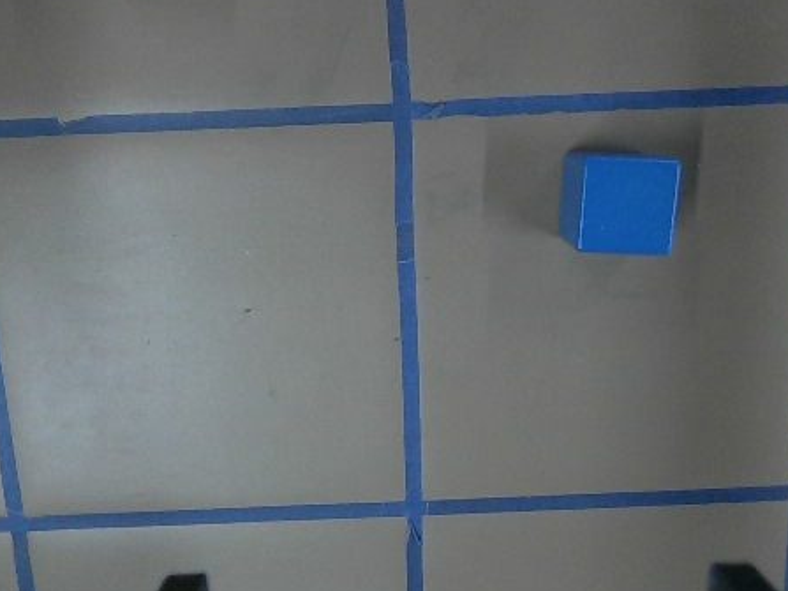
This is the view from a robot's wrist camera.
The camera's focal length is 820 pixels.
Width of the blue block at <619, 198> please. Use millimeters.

59

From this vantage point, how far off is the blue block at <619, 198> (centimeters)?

41.5

